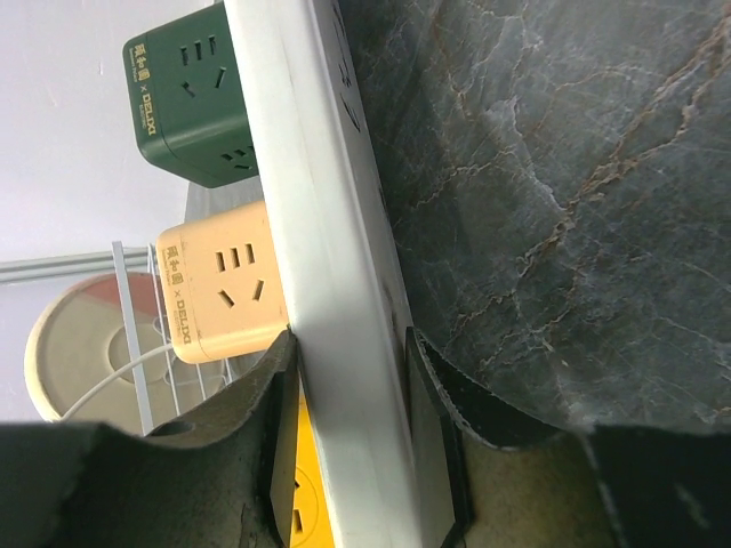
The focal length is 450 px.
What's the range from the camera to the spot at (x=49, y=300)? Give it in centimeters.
Roughly 79.8 centimeters.
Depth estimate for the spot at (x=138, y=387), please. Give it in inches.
The spot at (x=138, y=387) sits about 17.8 inches away.
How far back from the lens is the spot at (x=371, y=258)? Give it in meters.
About 0.134 meters.
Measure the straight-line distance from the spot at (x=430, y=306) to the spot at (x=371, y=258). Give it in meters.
Somewhere around 0.066 meters.
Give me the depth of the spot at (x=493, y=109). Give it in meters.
Estimated at 0.146 meters.
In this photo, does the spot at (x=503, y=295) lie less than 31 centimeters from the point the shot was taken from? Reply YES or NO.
YES
